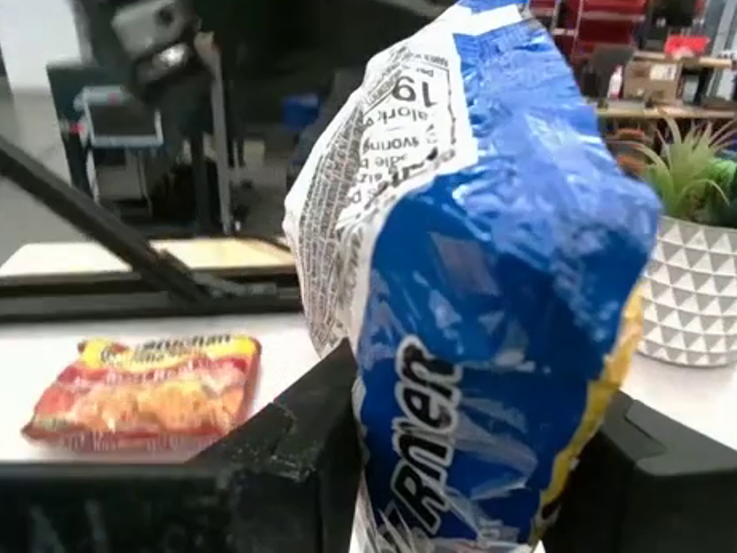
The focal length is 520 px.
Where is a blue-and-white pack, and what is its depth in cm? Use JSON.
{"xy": [469, 226], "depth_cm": 5.6}
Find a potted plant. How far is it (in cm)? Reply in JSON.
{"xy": [729, 198], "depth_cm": 38.4}
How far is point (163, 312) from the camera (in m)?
0.457
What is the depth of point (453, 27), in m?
0.086
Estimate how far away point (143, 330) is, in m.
0.444
